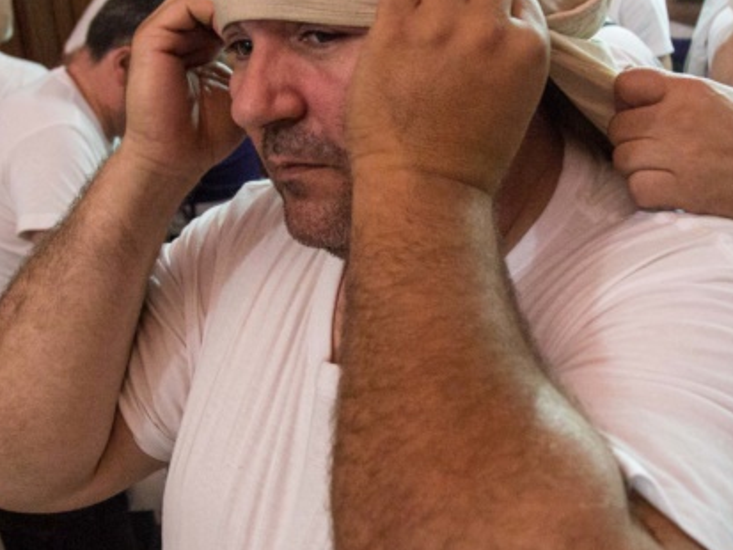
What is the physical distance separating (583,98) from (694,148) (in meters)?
0.10

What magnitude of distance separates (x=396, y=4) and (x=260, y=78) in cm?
22

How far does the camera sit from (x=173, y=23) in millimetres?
1236

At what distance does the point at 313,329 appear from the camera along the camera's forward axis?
1.09m

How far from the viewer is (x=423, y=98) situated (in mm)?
837

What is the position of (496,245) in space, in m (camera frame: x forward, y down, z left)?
(0.86, -0.02, -0.08)

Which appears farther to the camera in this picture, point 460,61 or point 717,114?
point 717,114

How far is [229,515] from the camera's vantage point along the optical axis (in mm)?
1058

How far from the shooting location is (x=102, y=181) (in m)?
1.23

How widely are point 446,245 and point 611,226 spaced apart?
0.22 m

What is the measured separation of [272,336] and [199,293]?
17 cm

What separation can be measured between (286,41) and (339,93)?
6 cm

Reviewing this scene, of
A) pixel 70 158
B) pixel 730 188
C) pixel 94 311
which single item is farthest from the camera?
pixel 70 158

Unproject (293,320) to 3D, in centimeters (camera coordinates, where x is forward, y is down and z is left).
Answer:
(111, 4, 6)

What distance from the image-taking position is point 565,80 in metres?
1.02

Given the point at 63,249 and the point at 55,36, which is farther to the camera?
the point at 55,36

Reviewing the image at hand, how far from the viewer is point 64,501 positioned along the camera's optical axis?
50.4 inches

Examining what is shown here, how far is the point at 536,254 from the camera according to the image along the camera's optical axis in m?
1.04

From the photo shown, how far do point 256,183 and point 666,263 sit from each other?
52 centimetres

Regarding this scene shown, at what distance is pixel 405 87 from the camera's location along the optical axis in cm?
84

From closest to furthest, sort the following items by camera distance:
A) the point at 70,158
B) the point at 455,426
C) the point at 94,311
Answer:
the point at 455,426 → the point at 94,311 → the point at 70,158

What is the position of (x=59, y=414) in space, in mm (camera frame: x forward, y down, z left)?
(1187, 126, 278)
